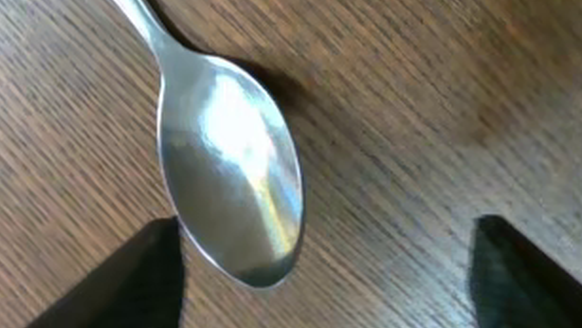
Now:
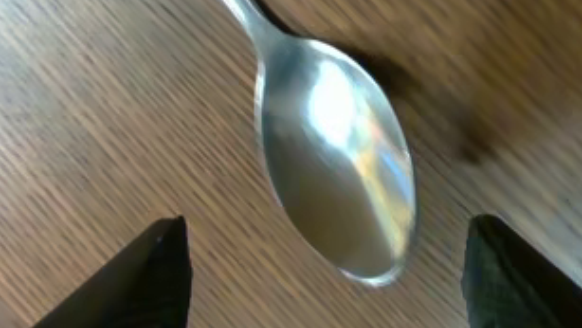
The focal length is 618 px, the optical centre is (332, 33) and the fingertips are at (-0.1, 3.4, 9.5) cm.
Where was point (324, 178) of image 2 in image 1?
[219, 188]
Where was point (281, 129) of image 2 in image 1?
[180, 141]
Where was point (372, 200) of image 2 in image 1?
[263, 210]
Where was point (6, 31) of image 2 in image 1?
out of view
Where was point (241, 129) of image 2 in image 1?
[143, 140]
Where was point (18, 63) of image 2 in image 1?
out of view
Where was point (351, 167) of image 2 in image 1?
[245, 179]
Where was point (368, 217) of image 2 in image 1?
[259, 226]
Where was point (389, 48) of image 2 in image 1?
[286, 64]
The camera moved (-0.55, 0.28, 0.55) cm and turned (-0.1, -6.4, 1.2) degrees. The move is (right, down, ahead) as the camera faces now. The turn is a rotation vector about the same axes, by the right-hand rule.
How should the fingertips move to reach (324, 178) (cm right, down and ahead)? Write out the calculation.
Match in image 1: (219, 188)
Lens distortion: small
Without the rotation = (219, 188) rotated by (0.1, 6.4, -1.2) degrees = (292, 186)
Shift in x = 292 - 324 = -32 px
Pixels from centre = 292 - 332 = -40 px
Depth = (focal length × move right - pixels from centre × move ahead) / shift = (618 × (-0.55) - (-40) × 0.55) / (-32) = (-339.9 - (-22)) / (-32) = -317.9 / (-32) = 9.9 cm
Right of the camera = (x - centre x) × depth / focal length = (324 - 332) × 9.9 / 618 = -0.1 cm
Down from the camera = (y - centre y) × depth / focal length = (178 - 33) × 9.9 / 618 = 2.3 cm
From the fingertips = (right, down, depth) - fingertips = (-0.1, 2.3, 9.9) - (-0.1, 3.4, 9.5) = (0.0, -1.1, 0.4) cm
Between the fingers? maybe
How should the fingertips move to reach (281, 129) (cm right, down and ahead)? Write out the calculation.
Match in image 1: (180, 141)
Lens distortion: small
Without the rotation = (180, 141) rotated by (0.1, 6.4, -1.2) degrees = (254, 140)
Shift in x = 254 - 281 = -27 px
Pixels from centre = 254 - 332 = -78 px
Depth = (focal length × move right - pixels from centre × move ahead) / shift = (618 × (-0.55) - (-78) × 0.55) / (-27) = (-339.9 - (-42.9)) / (-27) = -297 / (-27) = 11.0 cm
Right of the camera = (x - centre x) × depth / focal length = (281 - 332) × 11.0 / 618 = -0.9 cm
Down from the camera = (y - centre y) × depth / focal length = (129 - 33) × 11.0 / 618 = 1.7 cm
From the fingertips = (right, down, depth) - fingertips = (-0.9, 1.7, 11.0) - (-0.1, 3.4, 9.5) = (-0.8, -1.7, 1.5) cm
Between the fingers? no
